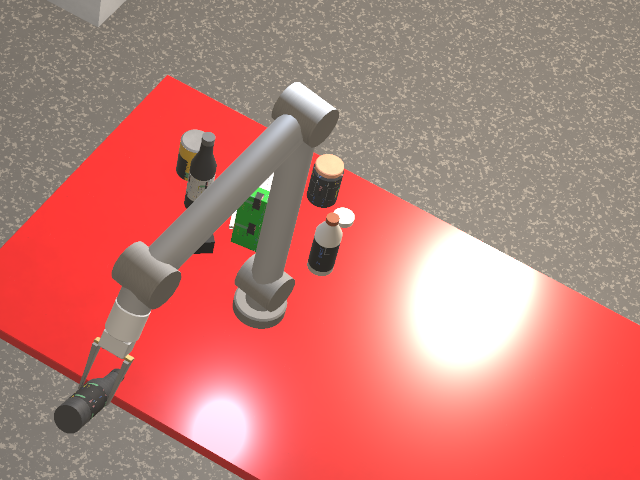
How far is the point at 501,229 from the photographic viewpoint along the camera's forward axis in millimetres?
5243

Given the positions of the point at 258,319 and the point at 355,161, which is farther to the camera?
the point at 355,161

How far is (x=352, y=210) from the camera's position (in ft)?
13.95

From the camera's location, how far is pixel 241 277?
3914mm

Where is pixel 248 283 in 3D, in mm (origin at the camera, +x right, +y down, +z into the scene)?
(-156, 95, 3908)

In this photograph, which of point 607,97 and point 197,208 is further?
point 607,97

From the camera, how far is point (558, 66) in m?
5.74

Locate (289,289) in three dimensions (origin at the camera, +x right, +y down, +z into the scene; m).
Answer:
(-0.067, 0.109, 3.942)

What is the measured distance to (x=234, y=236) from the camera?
410.5 centimetres

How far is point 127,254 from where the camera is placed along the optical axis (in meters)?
3.40

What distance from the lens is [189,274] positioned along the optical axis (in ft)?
13.26

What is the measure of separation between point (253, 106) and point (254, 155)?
1933 mm

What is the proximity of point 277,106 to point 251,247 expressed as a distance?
0.66m

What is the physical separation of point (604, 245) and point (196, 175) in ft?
5.42

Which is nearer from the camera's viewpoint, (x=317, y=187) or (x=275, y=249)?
(x=275, y=249)

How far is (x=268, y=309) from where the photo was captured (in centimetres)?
391.2

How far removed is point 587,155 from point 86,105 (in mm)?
1536
